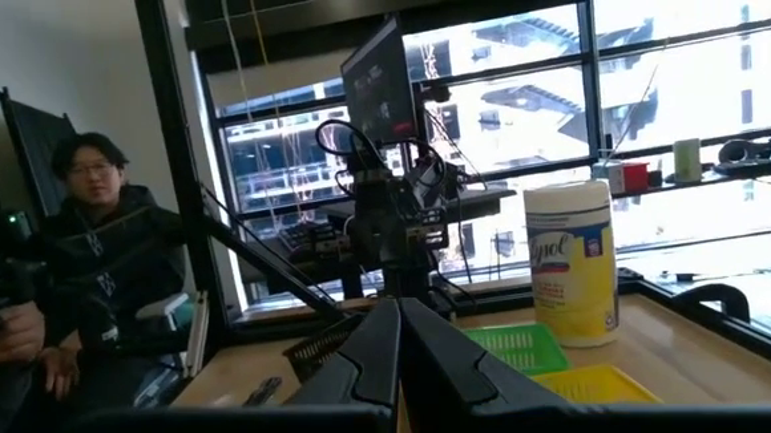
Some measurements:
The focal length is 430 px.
- the large white jar tip-to-tip length: 209 mm
